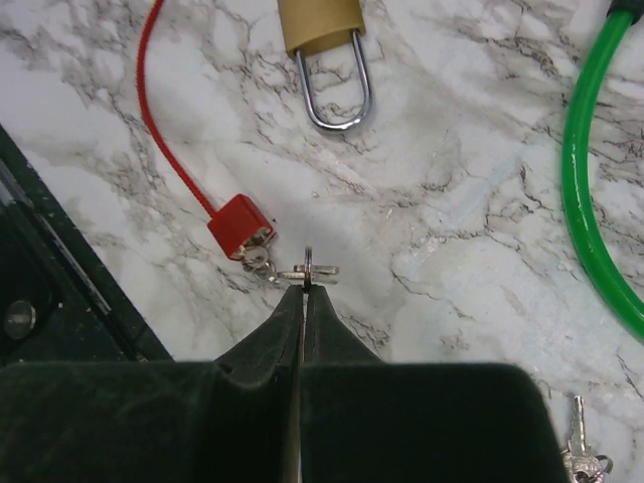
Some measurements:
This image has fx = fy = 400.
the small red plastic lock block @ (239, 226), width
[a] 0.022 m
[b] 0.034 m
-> b
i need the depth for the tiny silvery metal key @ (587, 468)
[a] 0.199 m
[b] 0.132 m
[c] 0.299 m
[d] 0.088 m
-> a
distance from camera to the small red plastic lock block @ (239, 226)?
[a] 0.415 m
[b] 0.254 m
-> b
